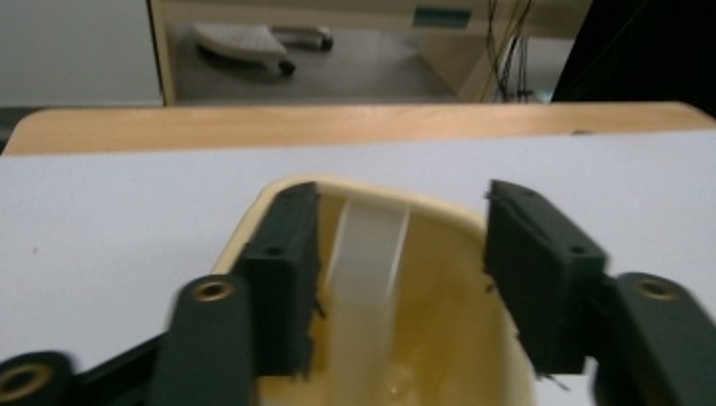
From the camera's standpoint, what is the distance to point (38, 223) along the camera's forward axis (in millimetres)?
250

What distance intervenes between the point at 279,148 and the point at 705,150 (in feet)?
1.479

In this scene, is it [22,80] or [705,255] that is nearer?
[705,255]

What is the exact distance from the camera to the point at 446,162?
36.3 cm

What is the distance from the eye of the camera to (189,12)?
3.955 ft

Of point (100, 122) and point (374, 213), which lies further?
point (100, 122)

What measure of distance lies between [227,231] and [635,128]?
0.495 meters

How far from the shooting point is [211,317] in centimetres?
6.1

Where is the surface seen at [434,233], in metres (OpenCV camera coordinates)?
(0.026, 0.011, 0.148)

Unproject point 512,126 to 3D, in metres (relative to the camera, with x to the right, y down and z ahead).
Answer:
(0.170, -0.085, 0.474)

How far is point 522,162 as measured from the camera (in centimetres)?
38.2

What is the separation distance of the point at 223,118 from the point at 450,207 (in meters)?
0.304

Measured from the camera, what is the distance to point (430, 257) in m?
0.154

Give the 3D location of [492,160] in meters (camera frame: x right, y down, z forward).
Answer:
(0.117, -0.037, 0.376)

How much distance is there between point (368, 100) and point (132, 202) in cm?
146.3

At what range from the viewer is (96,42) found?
1150mm

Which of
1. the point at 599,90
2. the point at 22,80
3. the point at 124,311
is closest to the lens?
the point at 124,311

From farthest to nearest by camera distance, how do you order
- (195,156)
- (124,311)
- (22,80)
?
1. (22,80)
2. (195,156)
3. (124,311)

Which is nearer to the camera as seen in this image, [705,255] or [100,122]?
[705,255]

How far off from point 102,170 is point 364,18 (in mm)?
1230

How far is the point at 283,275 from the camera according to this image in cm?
7.3

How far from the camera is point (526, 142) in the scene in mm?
408

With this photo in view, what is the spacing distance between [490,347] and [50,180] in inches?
11.34
